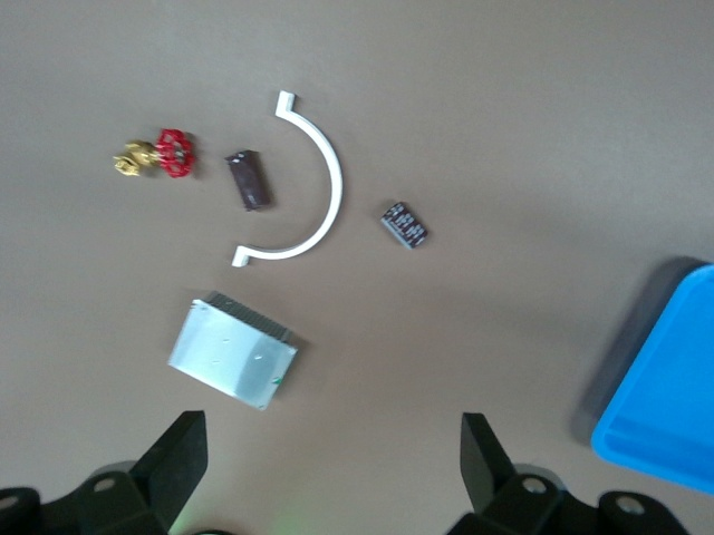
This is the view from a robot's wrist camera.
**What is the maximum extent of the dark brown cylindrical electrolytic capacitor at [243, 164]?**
approximately 64 mm

